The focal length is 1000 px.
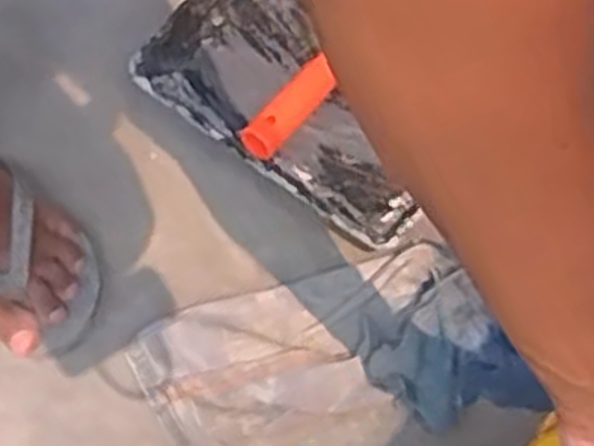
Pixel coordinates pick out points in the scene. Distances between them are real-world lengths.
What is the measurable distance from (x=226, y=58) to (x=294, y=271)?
0.658 feet

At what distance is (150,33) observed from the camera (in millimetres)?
900

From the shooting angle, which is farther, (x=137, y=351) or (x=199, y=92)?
(x=199, y=92)

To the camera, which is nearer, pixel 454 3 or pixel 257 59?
pixel 454 3

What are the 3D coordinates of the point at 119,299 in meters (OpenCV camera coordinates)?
(-0.142, 0.061, 0.795)

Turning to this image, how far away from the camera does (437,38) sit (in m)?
0.277

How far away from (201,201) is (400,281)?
0.601 ft

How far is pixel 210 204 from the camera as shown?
83.5 centimetres

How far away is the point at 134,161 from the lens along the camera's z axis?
2.750 ft

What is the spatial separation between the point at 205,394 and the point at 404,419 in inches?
6.01

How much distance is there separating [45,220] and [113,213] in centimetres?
5.9

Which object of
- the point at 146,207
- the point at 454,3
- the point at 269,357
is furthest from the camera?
the point at 146,207

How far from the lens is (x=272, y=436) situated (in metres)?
0.741

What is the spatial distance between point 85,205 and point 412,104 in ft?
1.855

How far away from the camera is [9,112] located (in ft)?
2.864

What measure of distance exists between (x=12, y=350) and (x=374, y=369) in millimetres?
274

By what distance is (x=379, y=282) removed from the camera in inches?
30.56

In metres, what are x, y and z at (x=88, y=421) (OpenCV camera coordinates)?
(-0.155, 0.147, 0.728)

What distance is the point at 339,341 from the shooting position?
75.5 centimetres

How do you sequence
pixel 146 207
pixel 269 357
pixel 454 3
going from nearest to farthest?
pixel 454 3 → pixel 269 357 → pixel 146 207

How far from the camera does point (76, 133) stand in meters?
0.852

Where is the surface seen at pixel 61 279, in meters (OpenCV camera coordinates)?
(-0.183, 0.044, 0.769)
